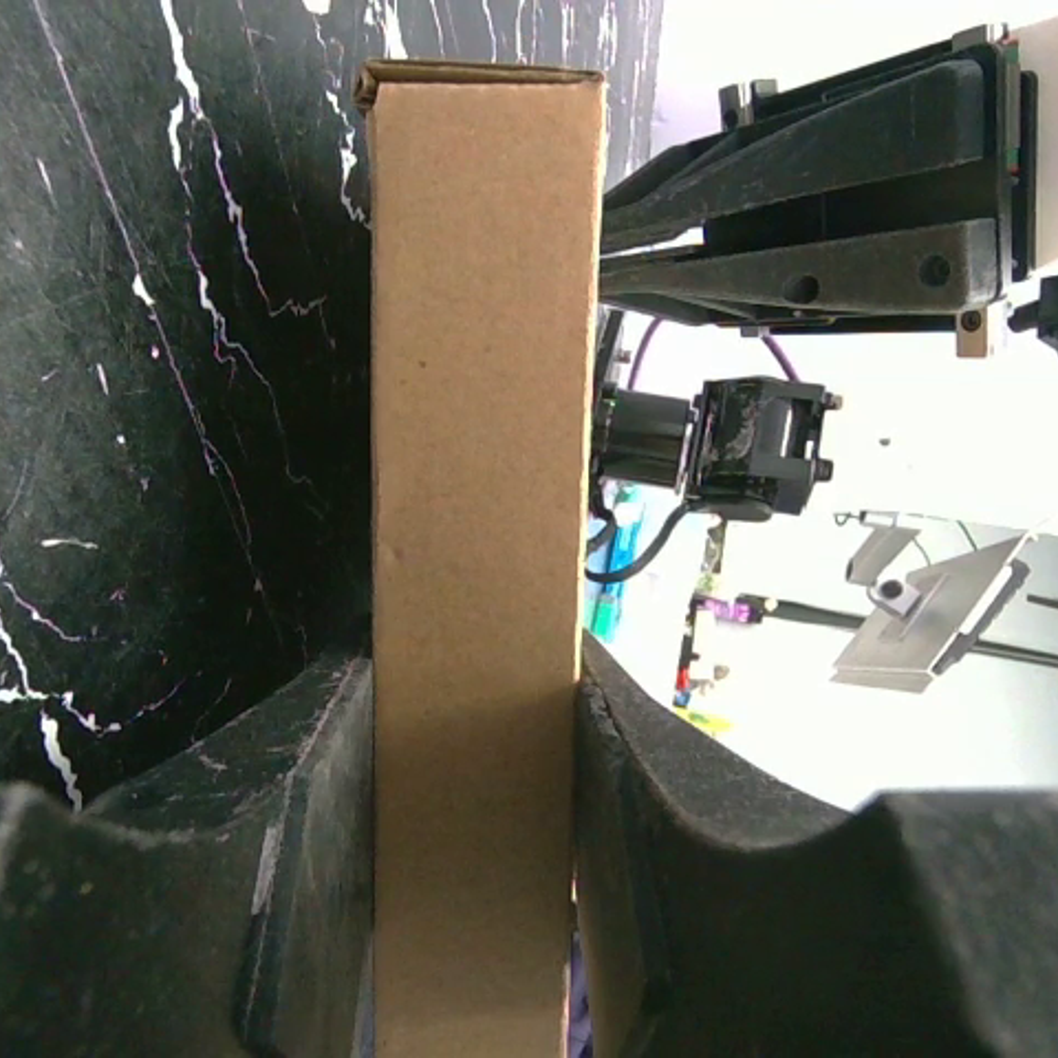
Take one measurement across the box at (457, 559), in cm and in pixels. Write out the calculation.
Physical size ≈ 2.7 cm
Opposite edges: (375, 559), (580, 559)
Size in the image = 580 − 375 = 205 px
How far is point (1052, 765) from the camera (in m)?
3.585
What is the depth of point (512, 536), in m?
0.114
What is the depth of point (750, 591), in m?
3.465
